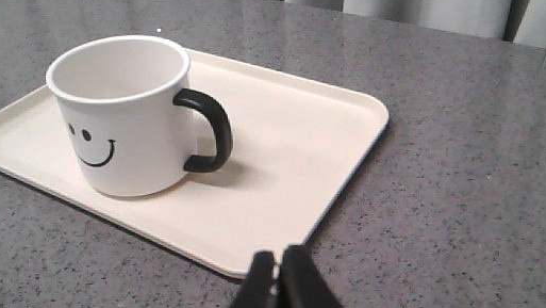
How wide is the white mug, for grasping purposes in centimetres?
Approximately 8.9 centimeters

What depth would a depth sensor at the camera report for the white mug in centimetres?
Approximately 32.1 centimeters

